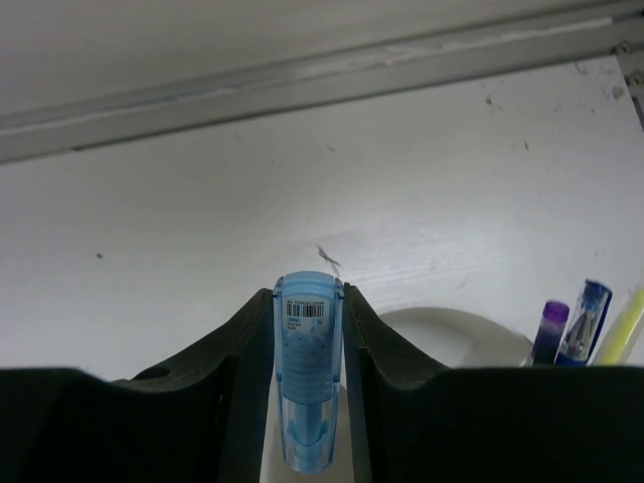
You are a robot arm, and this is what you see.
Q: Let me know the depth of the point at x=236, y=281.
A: 11in
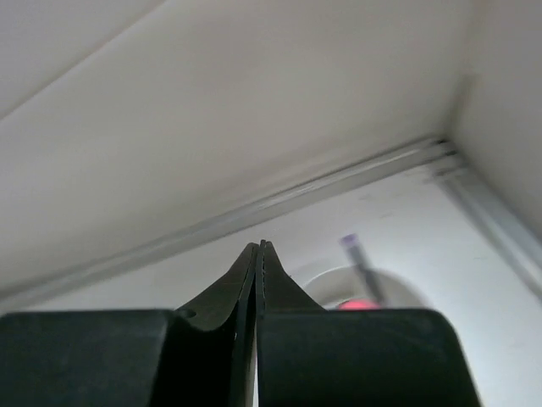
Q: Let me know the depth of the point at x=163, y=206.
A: 19in
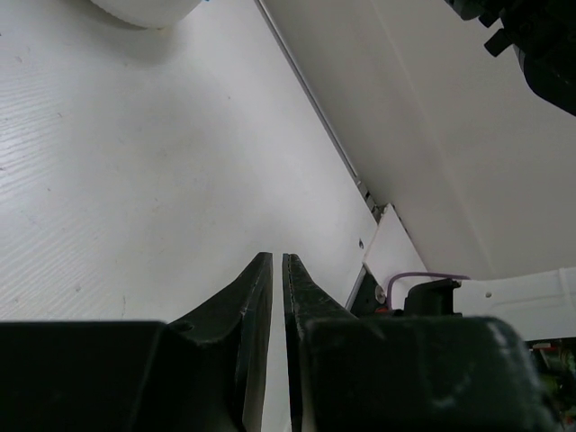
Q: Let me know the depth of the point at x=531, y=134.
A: 21in
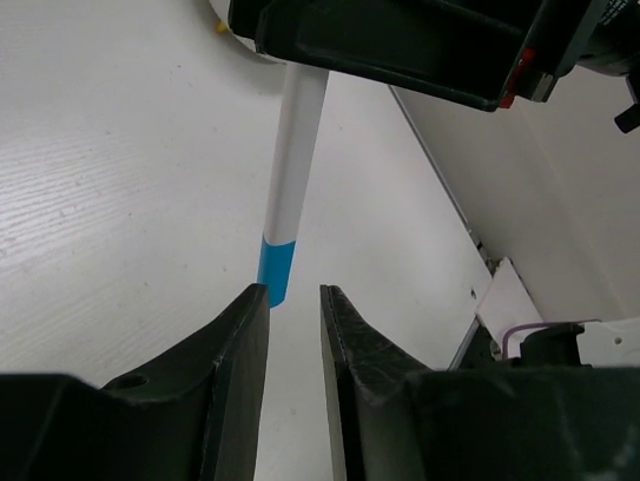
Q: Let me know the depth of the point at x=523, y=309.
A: 30in
